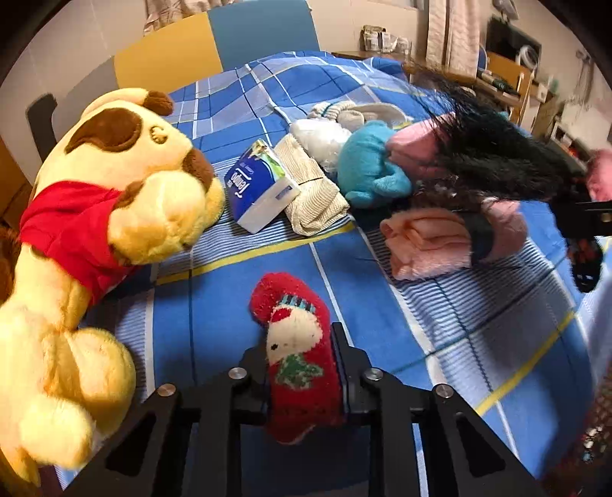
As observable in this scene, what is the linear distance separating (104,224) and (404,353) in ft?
0.543

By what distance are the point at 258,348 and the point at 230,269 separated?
8.2cm

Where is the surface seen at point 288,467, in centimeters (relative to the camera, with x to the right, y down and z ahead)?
(-0.8, 10.2, 8.7)

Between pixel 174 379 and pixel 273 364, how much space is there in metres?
0.084

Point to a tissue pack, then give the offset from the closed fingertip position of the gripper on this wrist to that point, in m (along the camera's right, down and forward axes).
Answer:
(260, 195), offset (-0.030, -0.085, 0.026)

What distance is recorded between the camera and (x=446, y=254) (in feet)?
0.377

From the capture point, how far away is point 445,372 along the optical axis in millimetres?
105

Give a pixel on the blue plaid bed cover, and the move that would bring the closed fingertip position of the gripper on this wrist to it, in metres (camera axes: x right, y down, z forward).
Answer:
(382,344), offset (0.044, 0.008, -0.010)

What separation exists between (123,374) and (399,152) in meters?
0.212

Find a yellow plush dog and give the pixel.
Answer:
(95, 213)

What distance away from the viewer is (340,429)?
0.317 feet

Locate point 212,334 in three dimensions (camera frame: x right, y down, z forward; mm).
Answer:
(-57, 42, 134)

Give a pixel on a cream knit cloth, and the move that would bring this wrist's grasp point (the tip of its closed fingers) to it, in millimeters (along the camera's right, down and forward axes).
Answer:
(314, 199), offset (8, -83, 32)

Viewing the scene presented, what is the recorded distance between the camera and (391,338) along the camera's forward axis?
121 mm

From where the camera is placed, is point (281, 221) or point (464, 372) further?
point (281, 221)

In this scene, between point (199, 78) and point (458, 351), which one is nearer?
point (458, 351)

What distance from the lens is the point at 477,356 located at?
0.347 feet

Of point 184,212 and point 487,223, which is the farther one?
point 487,223

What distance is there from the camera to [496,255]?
11.8 cm

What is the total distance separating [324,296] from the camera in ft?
0.467

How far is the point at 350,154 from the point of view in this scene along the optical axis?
0.524 feet
